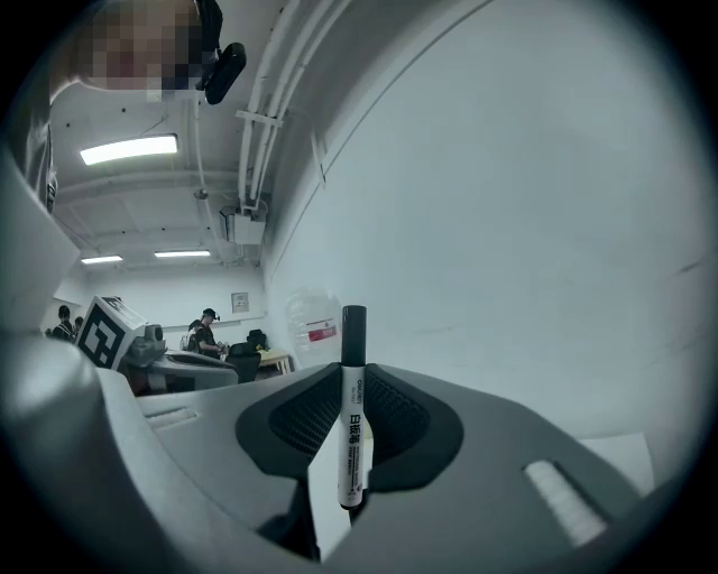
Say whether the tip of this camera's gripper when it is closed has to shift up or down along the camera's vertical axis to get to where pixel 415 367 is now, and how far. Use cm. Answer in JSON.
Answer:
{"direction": "down", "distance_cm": 24.8}

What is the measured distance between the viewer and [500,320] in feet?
1.12

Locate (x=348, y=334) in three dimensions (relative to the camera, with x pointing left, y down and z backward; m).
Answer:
(0.007, 0.034, -0.111)

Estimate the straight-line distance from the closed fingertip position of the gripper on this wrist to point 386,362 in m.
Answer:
0.66

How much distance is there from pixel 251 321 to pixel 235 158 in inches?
140.52

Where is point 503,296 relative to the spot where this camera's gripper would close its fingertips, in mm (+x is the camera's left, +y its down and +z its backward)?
(-354, -23, -229)

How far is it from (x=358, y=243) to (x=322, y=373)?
2.415 ft

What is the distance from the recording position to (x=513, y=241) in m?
0.30

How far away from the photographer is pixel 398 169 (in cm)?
55.1

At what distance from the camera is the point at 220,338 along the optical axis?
10.853 ft

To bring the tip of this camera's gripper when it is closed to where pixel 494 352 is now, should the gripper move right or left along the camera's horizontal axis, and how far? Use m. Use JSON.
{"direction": "right", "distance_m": 0.356}

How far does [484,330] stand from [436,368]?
0.21 m

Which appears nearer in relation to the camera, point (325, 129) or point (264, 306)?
point (325, 129)

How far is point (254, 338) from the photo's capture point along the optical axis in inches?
145.55

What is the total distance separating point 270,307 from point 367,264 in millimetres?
3053

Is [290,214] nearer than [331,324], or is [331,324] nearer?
[331,324]

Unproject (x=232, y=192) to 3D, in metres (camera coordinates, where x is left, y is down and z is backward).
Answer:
(1.830, -1.339, -1.954)

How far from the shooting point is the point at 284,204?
1.96 m

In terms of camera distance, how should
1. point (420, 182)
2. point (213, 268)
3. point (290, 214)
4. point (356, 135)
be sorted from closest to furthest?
point (420, 182) → point (356, 135) → point (290, 214) → point (213, 268)

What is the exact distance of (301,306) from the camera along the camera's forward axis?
34.25 inches

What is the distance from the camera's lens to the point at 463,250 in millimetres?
410

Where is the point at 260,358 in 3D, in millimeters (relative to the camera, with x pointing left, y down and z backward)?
(1017, 771, -1540)

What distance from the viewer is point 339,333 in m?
0.93

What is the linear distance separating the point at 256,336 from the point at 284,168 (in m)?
3.73

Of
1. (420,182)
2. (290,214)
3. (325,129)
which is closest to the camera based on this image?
(420,182)

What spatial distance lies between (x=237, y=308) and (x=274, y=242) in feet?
7.72
